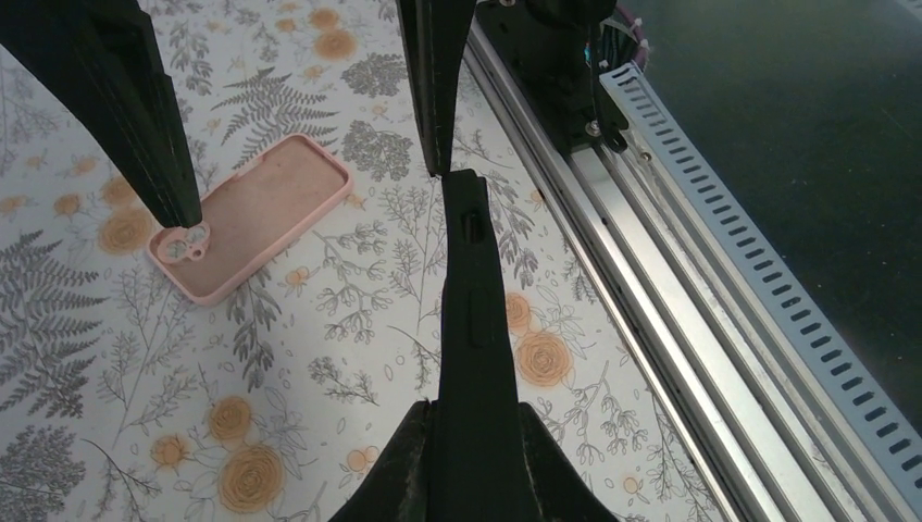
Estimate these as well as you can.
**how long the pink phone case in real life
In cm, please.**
15.4 cm

